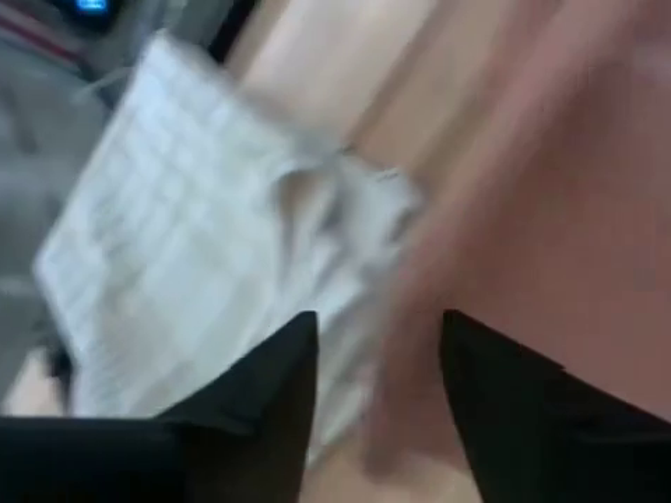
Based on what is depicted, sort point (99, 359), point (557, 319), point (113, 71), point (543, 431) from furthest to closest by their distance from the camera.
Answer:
1. point (113, 71)
2. point (99, 359)
3. point (557, 319)
4. point (543, 431)

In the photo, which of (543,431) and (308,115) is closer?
(543,431)

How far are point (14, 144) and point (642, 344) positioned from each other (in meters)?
3.484

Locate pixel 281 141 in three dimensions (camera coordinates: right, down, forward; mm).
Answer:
(-25, -51, 211)

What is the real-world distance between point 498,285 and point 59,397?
36.3 centimetres

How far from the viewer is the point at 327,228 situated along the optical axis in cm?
18.3

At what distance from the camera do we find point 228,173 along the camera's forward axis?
0.779 ft

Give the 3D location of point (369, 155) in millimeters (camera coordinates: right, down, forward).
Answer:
(18, -51, 242)

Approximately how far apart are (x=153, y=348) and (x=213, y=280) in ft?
0.154

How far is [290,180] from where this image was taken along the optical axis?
0.201 metres

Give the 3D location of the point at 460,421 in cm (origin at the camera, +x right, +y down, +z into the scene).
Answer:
(2.5, 3.4, 9.0)

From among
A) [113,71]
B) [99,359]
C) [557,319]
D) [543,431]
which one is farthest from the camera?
[113,71]

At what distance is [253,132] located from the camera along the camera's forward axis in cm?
22.2

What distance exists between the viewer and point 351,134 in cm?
25.3

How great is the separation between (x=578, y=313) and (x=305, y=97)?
0.197 metres

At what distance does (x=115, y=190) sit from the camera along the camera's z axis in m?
0.290

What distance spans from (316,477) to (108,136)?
0.253 meters

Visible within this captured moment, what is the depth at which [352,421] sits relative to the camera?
203 mm

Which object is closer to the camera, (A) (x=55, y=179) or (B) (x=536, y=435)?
(B) (x=536, y=435)

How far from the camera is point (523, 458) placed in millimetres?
66

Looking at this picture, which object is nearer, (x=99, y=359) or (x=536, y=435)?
(x=536, y=435)

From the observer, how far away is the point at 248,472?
52 millimetres

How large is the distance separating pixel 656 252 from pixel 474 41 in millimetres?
128
